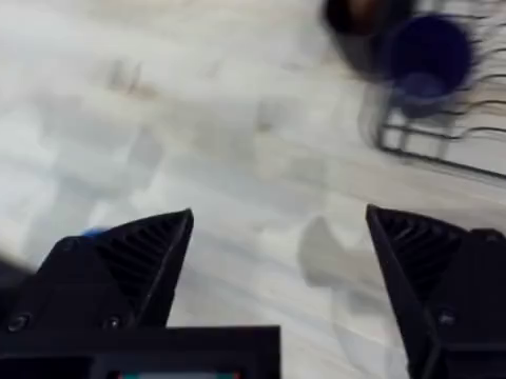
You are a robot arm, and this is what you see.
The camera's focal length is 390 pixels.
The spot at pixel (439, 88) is 1.9 centimeters above the table.
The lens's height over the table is 46.1 centimeters.
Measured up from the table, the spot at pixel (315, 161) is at 0.0 centimeters.
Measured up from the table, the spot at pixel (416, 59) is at 4.8 centimeters.
